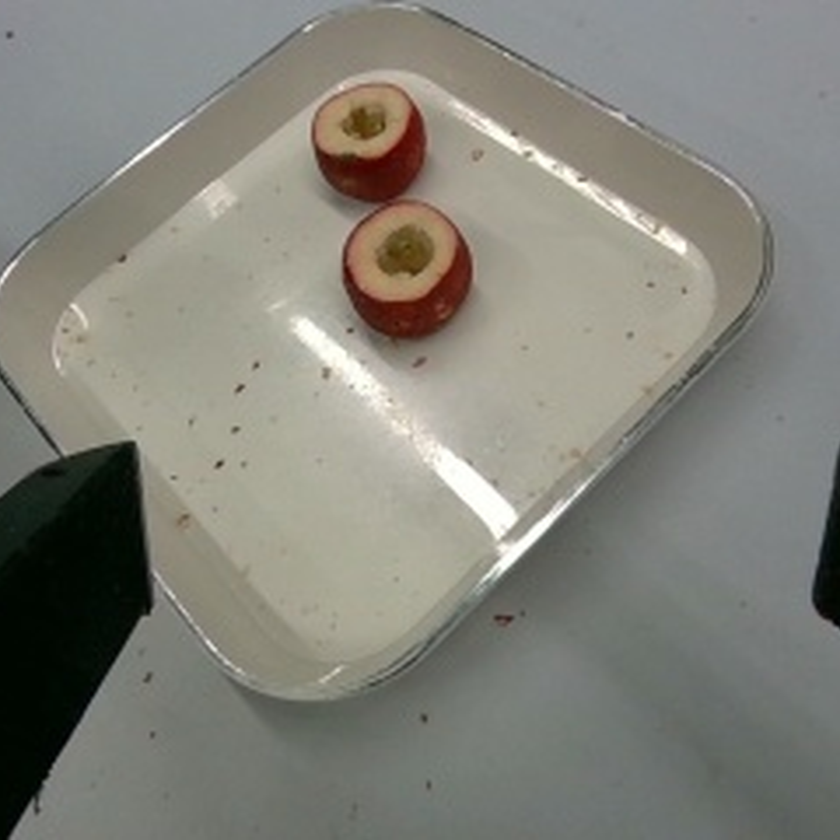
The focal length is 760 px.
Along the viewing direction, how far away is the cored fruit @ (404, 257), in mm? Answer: 179 millimeters.
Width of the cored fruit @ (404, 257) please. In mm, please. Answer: 28 millimeters.
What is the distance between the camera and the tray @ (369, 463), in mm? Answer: 172 millimeters.
